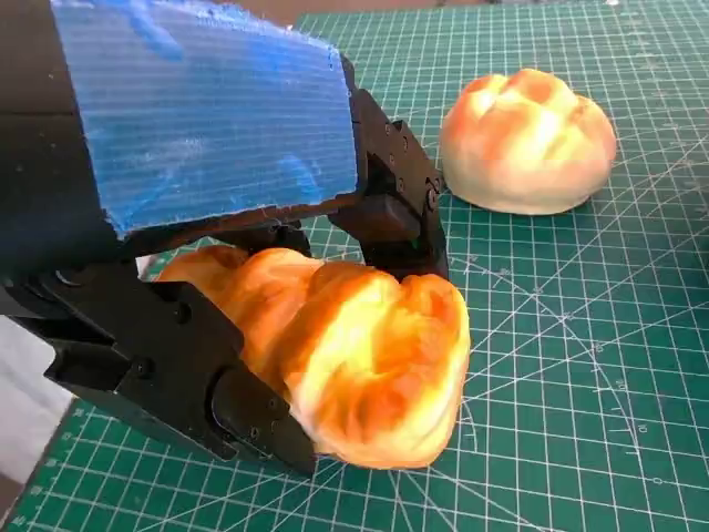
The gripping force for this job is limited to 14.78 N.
dist point [443, 509] to the mat at pixel [576, 376]? Roughly 68mm.
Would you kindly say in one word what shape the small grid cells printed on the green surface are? Square
Would point [517, 85] be farther from the viewpoint than the mat at pixel [576, 376]? Yes.
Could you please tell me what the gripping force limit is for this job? 14.78 N
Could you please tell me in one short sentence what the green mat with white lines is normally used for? It is normally used to protect a work surface while cutting and to help measure materials.
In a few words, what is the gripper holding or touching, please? A golden-brown bread loaf
